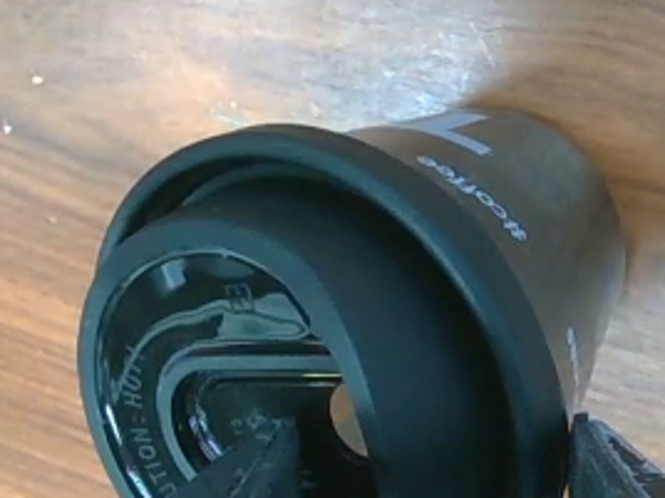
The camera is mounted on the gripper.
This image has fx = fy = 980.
Operator: Camera-to-cup at (487, 244) range?
Robot: Somewhere near 0.136 m.
Operator: What's the distance from my viewpoint to the spot at pixel (343, 60)?
Robot: Depth: 0.245 m.
Operator: Find the depth of the spot at pixel (3, 449).
Robot: Somewhere near 0.369 m.
Operator: The spot at pixel (380, 464): less than 0.2 m from camera? Write 1 for yes and 0 for no.
Robot: 1
Operator: Is it the spot at pixel (65, 296) or the spot at pixel (566, 221) that's farther from the camera?
Robot: The spot at pixel (65, 296) is the more distant one.
Operator: Tell me which of the spot at pixel (395, 137) and the spot at pixel (616, 301) is more distant from the lens.
Robot: I think the spot at pixel (616, 301).
Operator: Measure the spot at pixel (65, 296) to the cup at (487, 244), straight line.
Robot: ~0.216 m
Operator: Estimate the real-world distance between the spot at pixel (616, 301) and the spot at pixel (343, 60).
Robot: Looks like 0.089 m.
